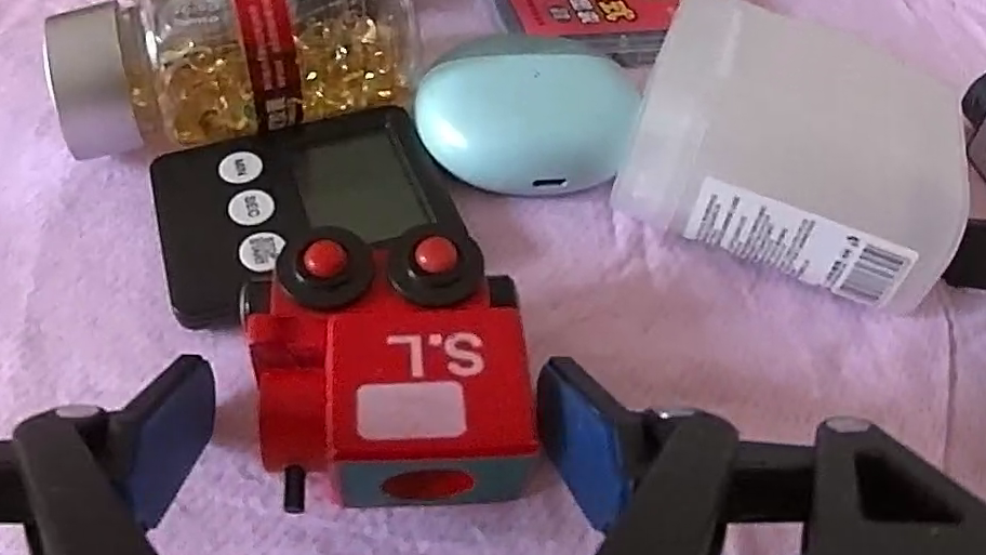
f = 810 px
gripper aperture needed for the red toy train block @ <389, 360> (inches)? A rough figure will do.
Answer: 2
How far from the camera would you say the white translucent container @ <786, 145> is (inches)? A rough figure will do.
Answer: 6
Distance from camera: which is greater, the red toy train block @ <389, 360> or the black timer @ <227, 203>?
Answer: black timer
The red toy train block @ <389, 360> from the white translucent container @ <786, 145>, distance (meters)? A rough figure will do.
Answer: 0.10
